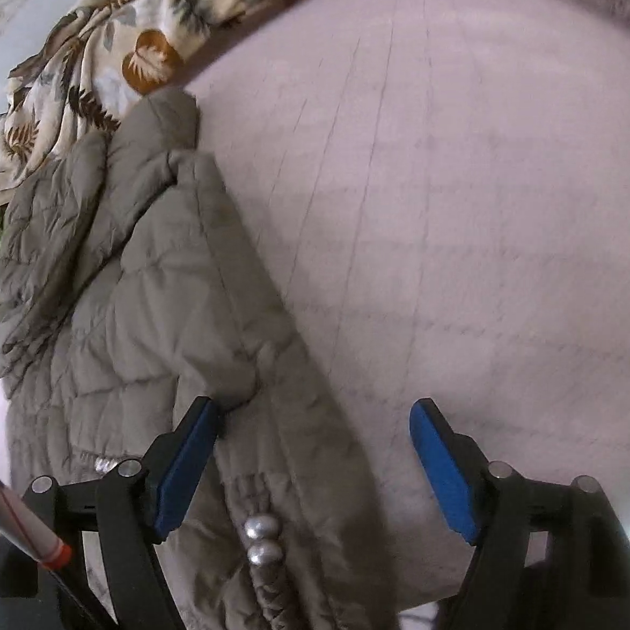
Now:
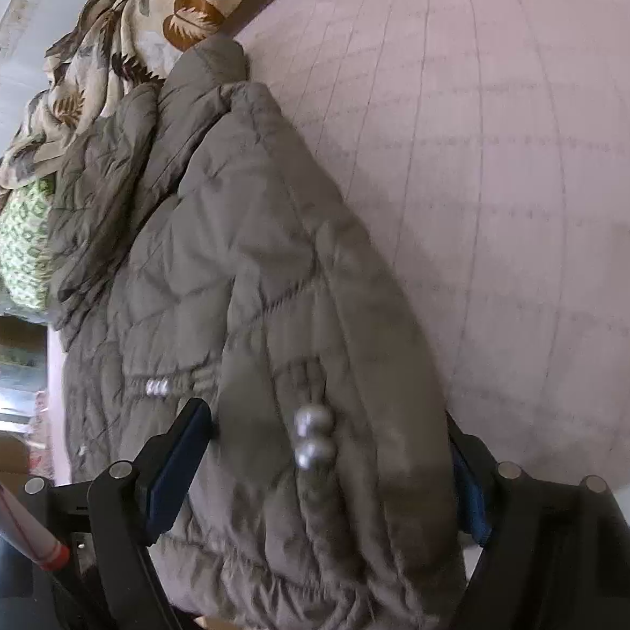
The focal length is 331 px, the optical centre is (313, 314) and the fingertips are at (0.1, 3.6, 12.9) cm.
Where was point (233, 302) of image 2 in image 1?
[178, 403]
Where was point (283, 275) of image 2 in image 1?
[227, 389]
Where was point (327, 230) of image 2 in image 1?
[268, 352]
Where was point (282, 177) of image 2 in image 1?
[224, 285]
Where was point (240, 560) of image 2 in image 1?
[204, 629]
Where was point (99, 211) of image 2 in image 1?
[44, 271]
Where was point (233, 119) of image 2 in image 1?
[179, 200]
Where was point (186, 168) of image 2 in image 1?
[130, 236]
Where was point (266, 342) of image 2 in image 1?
[214, 451]
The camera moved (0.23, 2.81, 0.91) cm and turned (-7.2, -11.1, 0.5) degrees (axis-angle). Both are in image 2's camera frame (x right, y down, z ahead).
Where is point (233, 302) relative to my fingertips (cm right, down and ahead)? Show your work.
Same point in image 1: (178, 403)
Lens distortion: too large to triangulate
Depth ≈ 13.5 cm
Right of the camera = (x − centre x) × depth / focal length = (233 − 313) × 13.5 / 331 = -3.3 cm
Down from the camera = (y − centre y) × depth / focal length = (302 − 314) × 13.5 / 331 = -0.5 cm
From the fingertips = (right, down, depth) − fingertips = (-3.3, -0.5, 13.5) − (0.1, 3.6, 12.9) = (-3.4, -4.1, 0.6) cm
If I closed now, would that point be between the fingertips? no
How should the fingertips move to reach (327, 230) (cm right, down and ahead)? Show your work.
Same point in image 1: (268, 352)
Lens distortion: small
Without the rotation = (268, 352) rotated by (7.2, 11.1, -0.5) degrees = (333, 310)
Parallax in y = 310 − 230 = 80 px
Pixels from centre = 310 − 314 = -4 px
Depth = (focal length × move down − pixels from centre × move ahead) / parallax = (331 × 2.81 − (-4) × 0.91) / 80 = (930.11 − (-3.64)) / 80 = 933.75 / 80 = 11.7 cm
Right of the camera = (x − centre x) × depth / focal length = (327 − 313) × 11.7 / 331 = 0.5 cm
Down from the camera = (y − centre y) × depth / focal length = (230 − 314) × 11.7 / 331 = -3.0 cm
From the fingertips = (right, down, depth) − fingertips = (0.5, -3.0, 11.7) − (0.1, 3.6, 12.9) = (0.4, -6.6, -1.2) cm
If I closed now, would that point be between the fingertips? no
